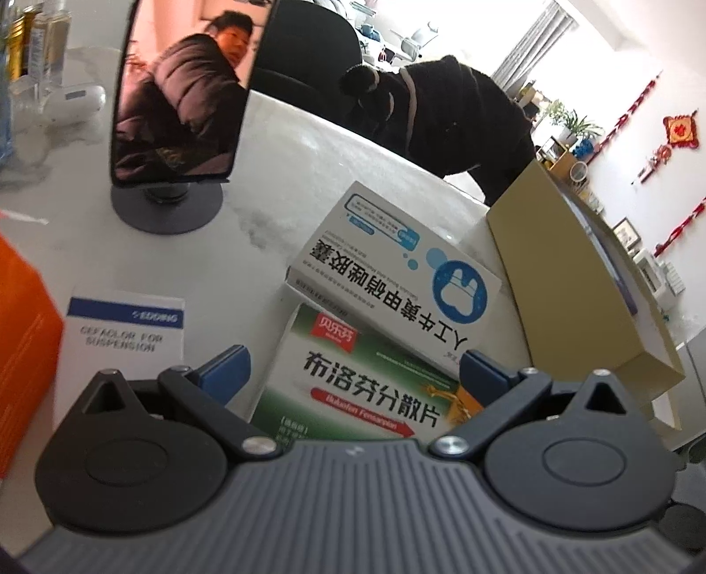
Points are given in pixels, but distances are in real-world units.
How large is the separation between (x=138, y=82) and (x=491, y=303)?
0.252m

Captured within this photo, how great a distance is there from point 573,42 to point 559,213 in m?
4.991

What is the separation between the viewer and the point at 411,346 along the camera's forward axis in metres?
0.189

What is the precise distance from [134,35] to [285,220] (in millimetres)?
177

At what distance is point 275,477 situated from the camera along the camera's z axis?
0.050 meters

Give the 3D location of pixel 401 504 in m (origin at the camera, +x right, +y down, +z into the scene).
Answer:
(0.007, 0.037, 0.043)

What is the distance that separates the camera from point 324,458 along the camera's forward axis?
0.181ft

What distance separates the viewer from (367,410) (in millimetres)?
157

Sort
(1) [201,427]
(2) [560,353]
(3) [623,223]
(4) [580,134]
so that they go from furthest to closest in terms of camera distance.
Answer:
1. (4) [580,134]
2. (3) [623,223]
3. (2) [560,353]
4. (1) [201,427]

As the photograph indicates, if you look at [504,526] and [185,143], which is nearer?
[504,526]

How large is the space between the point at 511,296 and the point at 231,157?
31.9 centimetres

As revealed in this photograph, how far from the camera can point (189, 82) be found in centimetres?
13.0

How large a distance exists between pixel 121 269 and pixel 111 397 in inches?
4.64

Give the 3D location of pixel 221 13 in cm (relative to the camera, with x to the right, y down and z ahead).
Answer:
(-6.6, -12.8, 11.4)

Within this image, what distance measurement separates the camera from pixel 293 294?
21.1 cm

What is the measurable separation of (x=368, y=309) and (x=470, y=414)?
0.314ft

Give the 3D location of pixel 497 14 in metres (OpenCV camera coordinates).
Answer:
(1.907, -3.463, 3.045)

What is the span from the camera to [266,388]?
140 mm

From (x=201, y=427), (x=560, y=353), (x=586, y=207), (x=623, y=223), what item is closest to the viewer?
(x=201, y=427)

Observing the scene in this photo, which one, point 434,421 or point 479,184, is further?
point 479,184

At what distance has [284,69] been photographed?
2.869 feet

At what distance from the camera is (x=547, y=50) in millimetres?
3178

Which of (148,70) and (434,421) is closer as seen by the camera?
(148,70)
